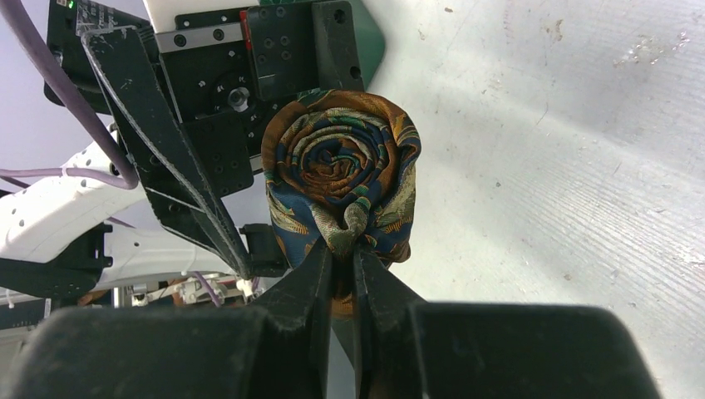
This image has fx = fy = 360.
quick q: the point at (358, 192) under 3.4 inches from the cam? no
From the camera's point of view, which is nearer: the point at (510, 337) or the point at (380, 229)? the point at (510, 337)
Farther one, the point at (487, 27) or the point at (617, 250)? the point at (487, 27)
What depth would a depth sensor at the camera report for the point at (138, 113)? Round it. 6 inches
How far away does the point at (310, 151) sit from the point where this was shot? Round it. 6 inches
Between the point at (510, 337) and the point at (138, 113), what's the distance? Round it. 7 inches
